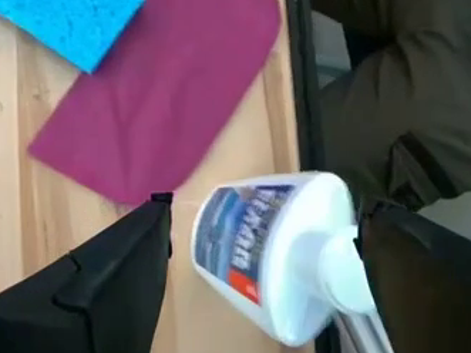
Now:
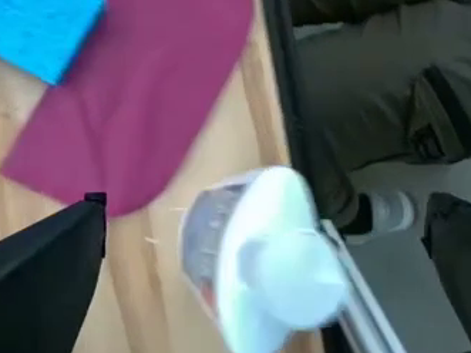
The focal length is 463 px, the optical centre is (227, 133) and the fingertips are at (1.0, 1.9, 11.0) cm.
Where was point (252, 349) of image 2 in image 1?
[297, 332]
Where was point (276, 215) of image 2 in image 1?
[326, 215]
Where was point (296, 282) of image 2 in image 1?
[356, 273]
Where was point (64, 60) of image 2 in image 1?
[102, 51]
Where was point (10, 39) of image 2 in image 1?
[52, 24]
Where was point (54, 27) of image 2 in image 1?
[95, 18]
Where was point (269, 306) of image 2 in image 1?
[325, 293]
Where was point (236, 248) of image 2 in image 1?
[286, 242]
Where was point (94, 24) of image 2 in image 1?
[132, 20]
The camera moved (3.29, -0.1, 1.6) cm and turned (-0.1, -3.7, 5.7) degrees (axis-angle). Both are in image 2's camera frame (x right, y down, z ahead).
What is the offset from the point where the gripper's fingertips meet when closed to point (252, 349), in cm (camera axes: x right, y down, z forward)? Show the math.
In image 1: (297, 332)
Lens distortion: small
With the camera's turn undone = (297, 332) rotated by (0.1, 3.7, -5.7) degrees = (348, 324)
Disparity in x = 348 - 252 = 96 px
Pixels from centre = 348 - 227 = 121 px
Depth = (focal length × move right - pixels from centre × move ahead) / disparity = (463 × 3.29 - 121 × 1.6) / 96 = (1523.27 - 193.6) / 96 = 1329.67 / 96 = 13.9 cm
Right of the camera = (x - centre x) × depth / focal length = (252 - 227) × 13.9 / 463 = 0.8 cm
Down from the camera = (y - centre y) × depth / focal length = (349 - 133) × 13.9 / 463 = 6.5 cm
From the fingertips = (right, down, depth) - fingertips = (0.8, 6.5, 13.9) - (1.0, 1.9, 11.0) = (-0.2, 4.6, 2.9) cm
Between the fingers? no
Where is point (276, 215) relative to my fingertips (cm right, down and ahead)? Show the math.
In image 1: (326, 215)
Lens distortion: small
With the camera's turn undone = (326, 215) rotated by (0.1, 3.7, -5.7) degrees = (365, 204)
Disparity in x = 365 - 276 = 89 px
Pixels from centre = 365 - 227 = 138 px
Depth = (focal length × move right - pixels from centre × move ahead) / disparity = (463 × 3.29 - 138 × 1.6) / 89 = (1523.27 - 220.8) / 89 = 1302.47 / 89 = 14.6 cm
Right of the camera = (x - centre x) × depth / focal length = (276 - 227) × 14.6 / 463 = 1.5 cm
Down from the camera = (y - centre y) × depth / focal length = (215 - 133) × 14.6 / 463 = 2.6 cm
From the fingertips = (right, down, depth) - fingertips = (1.5, 2.6, 14.6) - (1.0, 1.9, 11.0) = (0.5, 0.7, 3.6) cm
Between the fingers? no
